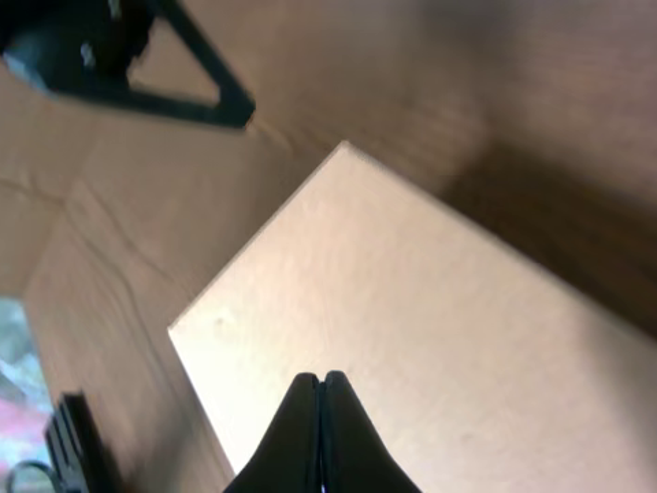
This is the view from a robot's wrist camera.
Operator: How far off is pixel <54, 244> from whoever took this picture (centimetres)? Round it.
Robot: Roughly 74 cm
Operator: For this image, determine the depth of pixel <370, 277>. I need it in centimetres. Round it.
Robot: Roughly 19 cm
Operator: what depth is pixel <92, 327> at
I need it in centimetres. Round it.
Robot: Roughly 57 cm
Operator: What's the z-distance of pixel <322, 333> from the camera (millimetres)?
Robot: Roughly 195 mm
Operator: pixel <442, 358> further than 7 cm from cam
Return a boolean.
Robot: True
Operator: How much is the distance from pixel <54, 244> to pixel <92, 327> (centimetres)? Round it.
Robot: Roughly 26 cm
